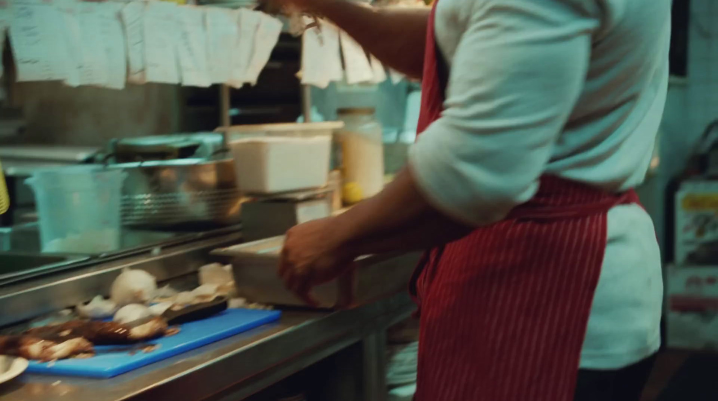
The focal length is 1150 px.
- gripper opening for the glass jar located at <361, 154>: 0.1 metres
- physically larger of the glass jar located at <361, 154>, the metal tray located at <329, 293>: The metal tray
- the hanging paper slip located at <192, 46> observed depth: 2.2 metres
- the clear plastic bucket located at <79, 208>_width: 0.2 metres
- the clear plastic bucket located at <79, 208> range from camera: 2.0 metres
